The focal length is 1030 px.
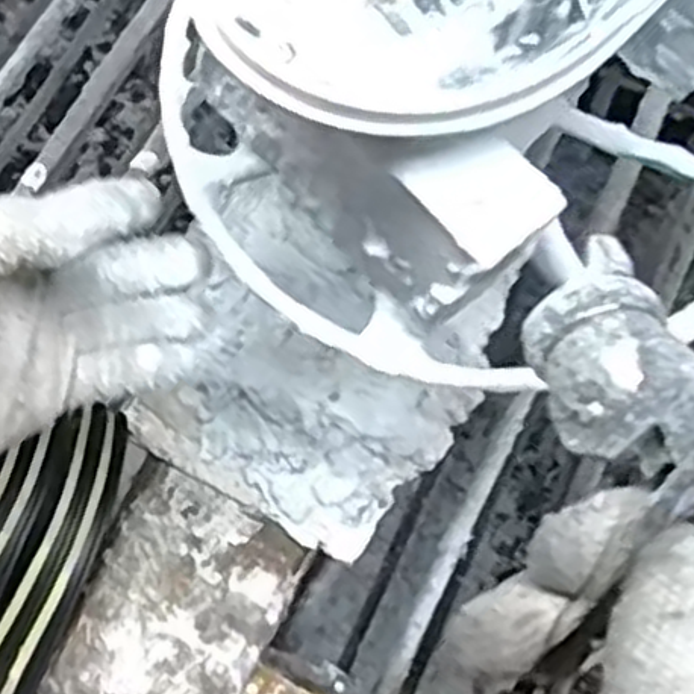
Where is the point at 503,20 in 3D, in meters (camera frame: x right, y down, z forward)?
(0.047, -0.105, 0.353)

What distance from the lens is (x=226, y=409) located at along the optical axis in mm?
619

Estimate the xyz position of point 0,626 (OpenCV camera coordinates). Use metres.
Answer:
(-0.179, 0.145, 0.509)

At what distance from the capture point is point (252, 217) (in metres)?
0.66

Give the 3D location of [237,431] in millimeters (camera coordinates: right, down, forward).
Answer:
(-68, 51, 620)

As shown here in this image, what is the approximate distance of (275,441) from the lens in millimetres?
615

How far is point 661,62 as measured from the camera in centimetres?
49.4

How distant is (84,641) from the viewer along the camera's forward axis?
573 millimetres

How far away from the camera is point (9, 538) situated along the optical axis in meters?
0.52

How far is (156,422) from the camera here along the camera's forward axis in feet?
2.04

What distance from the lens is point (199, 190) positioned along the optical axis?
444 millimetres

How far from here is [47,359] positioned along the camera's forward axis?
420 millimetres
